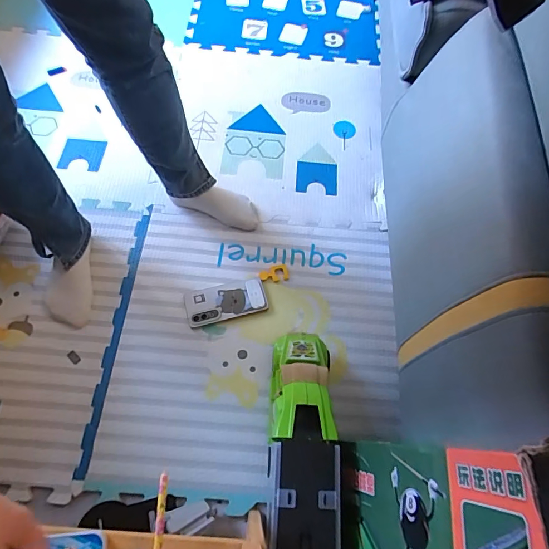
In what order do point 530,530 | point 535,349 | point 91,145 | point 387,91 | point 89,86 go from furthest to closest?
point 89,86 → point 91,145 → point 387,91 → point 535,349 → point 530,530

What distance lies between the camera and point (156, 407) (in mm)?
721

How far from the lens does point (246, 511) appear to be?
655 mm

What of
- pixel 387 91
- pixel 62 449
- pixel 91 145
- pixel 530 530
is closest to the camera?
pixel 530 530

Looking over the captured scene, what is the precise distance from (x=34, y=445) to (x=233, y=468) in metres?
0.339

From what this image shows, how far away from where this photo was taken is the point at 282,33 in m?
1.176

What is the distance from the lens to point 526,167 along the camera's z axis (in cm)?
45.8

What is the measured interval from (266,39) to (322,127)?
363mm

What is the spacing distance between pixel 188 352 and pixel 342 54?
953 millimetres

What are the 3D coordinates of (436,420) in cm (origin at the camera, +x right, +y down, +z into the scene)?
(19.1, 17.2, 46.9)

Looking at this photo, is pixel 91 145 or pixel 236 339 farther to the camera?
pixel 91 145

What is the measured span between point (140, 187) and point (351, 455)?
712 millimetres

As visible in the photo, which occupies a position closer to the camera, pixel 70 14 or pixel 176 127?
pixel 70 14

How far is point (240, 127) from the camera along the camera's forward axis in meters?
1.022

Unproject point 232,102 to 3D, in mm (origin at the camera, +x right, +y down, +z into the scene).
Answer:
(-113, -463, 1068)

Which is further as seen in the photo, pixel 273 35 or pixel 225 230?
pixel 273 35

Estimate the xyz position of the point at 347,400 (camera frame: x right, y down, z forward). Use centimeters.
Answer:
(13.8, 23.9, 75.4)

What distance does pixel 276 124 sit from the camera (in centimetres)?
102.6

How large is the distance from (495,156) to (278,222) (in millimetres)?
489

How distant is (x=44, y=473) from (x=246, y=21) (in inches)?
48.78

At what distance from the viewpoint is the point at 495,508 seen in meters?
0.312

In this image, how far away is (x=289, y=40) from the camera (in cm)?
117.0

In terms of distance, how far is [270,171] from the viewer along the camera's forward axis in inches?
37.89
